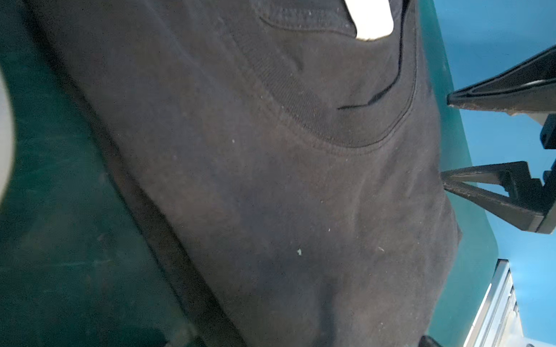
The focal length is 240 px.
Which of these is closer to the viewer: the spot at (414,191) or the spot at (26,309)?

The spot at (26,309)

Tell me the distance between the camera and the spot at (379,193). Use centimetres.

About 16.1 centimetres

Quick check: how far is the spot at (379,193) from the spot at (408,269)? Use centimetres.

About 6.4 centimetres

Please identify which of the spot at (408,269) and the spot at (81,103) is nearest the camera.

The spot at (81,103)

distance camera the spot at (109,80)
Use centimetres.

About 9.0 centimetres

